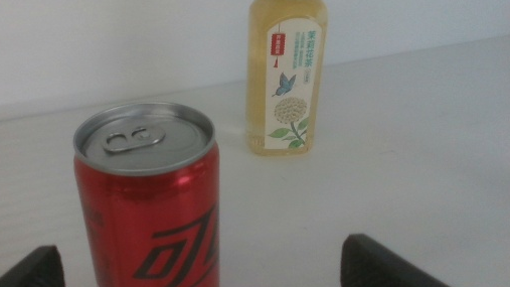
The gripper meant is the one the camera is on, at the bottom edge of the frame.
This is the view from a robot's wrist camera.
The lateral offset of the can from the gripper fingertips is 2 cm left.
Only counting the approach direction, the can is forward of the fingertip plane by 4 cm.
